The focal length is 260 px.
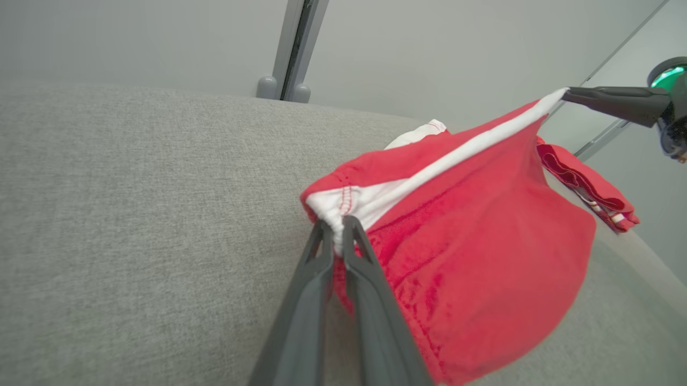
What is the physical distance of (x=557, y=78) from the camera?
0.88m

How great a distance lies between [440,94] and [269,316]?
0.81 meters

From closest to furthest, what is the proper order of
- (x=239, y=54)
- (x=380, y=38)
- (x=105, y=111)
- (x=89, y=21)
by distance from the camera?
(x=105, y=111) < (x=89, y=21) < (x=239, y=54) < (x=380, y=38)

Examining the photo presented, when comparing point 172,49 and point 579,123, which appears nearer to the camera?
point 172,49

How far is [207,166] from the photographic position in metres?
0.17

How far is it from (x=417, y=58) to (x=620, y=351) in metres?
0.65

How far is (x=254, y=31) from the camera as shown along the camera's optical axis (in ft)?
1.54

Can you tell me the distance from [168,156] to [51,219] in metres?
0.07

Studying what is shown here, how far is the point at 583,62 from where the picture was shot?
86.1 centimetres

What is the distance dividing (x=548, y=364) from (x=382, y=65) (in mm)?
632

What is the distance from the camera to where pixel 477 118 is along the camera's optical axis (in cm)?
90.7

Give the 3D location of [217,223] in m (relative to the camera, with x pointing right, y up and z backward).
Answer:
(-0.067, -0.010, -0.141)

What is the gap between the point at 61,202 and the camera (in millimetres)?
119

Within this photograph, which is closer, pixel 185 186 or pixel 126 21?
pixel 185 186

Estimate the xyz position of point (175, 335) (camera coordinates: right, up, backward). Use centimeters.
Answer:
(-6.6, -5.2, -10.2)

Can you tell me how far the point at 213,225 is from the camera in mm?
139

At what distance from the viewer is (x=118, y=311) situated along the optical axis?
0.10 metres
